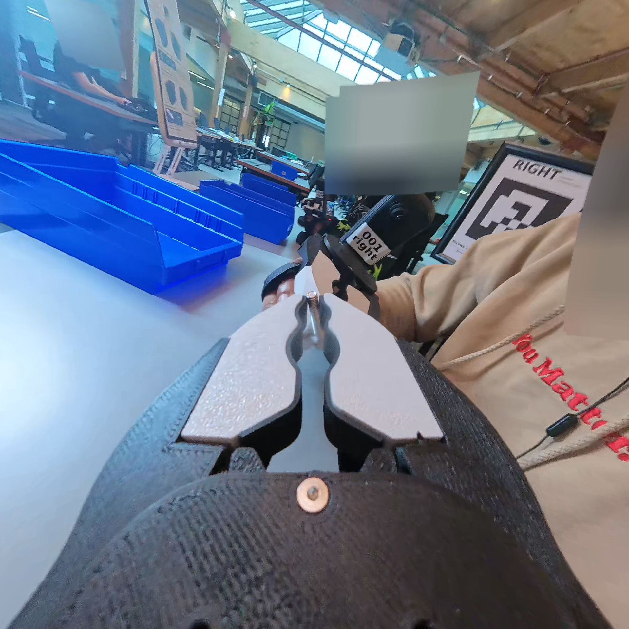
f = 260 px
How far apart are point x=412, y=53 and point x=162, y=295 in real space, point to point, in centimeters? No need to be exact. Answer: about 504 cm
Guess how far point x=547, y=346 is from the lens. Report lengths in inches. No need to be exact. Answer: about 10 in
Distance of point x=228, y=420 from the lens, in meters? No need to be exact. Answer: about 0.07 m
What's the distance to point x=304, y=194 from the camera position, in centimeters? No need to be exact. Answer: about 269 cm
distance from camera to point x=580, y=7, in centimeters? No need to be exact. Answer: about 279 cm
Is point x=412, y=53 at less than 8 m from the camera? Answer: yes
